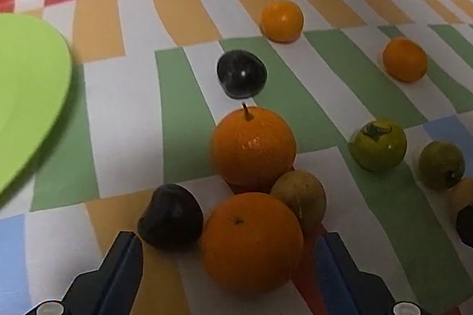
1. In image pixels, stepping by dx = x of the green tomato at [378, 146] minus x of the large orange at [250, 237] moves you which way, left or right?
right
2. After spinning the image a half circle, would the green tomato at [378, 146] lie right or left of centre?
left
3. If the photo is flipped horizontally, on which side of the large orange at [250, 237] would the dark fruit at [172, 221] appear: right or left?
right
